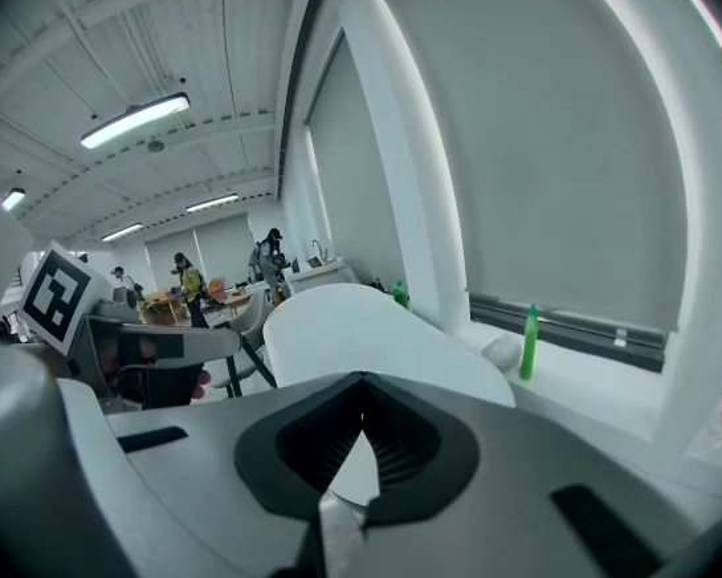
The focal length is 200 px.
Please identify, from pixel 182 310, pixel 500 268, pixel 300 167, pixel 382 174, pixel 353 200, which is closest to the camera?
pixel 500 268

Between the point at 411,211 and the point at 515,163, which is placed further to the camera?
the point at 411,211

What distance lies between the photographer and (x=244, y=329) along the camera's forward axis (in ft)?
4.08

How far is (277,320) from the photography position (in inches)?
42.11

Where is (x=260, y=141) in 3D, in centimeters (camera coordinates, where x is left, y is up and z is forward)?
(154.9, 223.9, 242.4)

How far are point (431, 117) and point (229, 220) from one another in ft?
16.70

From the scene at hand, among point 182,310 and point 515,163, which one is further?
point 182,310

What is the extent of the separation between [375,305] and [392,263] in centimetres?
32.5

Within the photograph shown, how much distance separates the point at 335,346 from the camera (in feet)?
4.02

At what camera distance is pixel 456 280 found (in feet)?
2.61

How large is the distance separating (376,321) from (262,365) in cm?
67.5

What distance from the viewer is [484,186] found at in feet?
1.92

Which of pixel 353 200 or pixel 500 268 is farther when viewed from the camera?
pixel 353 200

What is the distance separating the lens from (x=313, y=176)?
2064mm

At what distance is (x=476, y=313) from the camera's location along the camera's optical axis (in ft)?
2.97

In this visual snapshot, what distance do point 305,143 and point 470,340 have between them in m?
2.50

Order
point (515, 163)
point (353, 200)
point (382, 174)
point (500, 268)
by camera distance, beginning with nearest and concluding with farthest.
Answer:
point (515, 163), point (500, 268), point (382, 174), point (353, 200)

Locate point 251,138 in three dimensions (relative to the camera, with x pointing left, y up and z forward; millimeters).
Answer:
(1625, 2186, 2274)

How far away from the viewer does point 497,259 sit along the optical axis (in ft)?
2.10

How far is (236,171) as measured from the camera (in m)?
3.12

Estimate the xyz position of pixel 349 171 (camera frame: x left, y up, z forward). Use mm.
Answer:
(94, 914, 1417)

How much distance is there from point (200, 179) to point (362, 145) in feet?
11.95

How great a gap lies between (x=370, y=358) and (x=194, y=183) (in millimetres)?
4425
